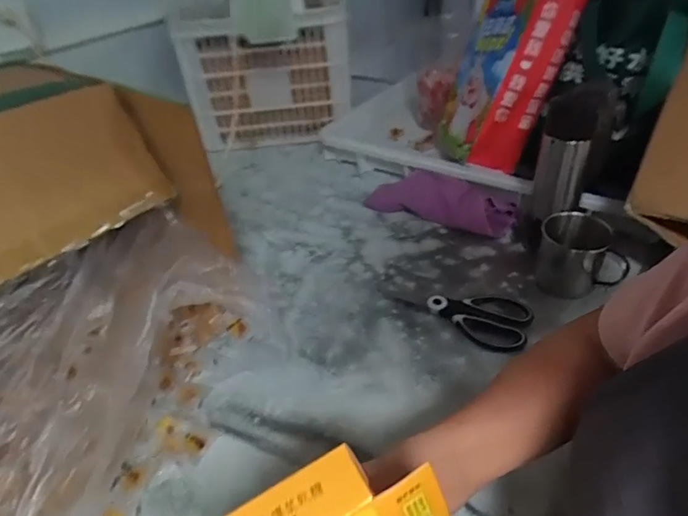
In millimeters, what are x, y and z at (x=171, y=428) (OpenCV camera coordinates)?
(-179, 177, 500)

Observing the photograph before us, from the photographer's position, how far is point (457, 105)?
79.6 centimetres

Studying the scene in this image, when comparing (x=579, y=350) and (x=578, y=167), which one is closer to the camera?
(x=579, y=350)

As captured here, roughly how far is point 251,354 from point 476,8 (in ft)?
3.715

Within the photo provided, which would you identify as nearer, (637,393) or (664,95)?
(637,393)

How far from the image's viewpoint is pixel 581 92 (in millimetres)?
601

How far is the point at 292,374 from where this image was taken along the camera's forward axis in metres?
0.549

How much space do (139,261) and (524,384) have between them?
0.449m

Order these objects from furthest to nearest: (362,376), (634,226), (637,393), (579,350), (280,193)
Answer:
1. (280,193)
2. (634,226)
3. (362,376)
4. (579,350)
5. (637,393)

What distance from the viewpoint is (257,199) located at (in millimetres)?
917

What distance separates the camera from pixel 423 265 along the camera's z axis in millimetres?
693

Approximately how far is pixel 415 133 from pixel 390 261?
0.371m

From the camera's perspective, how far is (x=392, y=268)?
692 millimetres

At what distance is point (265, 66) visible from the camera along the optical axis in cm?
103.6

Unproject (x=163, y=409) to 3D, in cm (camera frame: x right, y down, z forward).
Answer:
(-19.7, 16.6, 52.7)

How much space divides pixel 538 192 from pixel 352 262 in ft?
0.898

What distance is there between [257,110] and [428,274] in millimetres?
623

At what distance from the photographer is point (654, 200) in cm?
56.3

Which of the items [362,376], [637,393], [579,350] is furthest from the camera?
[362,376]

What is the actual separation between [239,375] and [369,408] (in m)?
0.159

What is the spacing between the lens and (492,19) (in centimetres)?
70.8

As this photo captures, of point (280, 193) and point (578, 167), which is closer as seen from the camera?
point (578, 167)

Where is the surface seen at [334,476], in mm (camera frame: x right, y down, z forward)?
(-5, 115, 255)
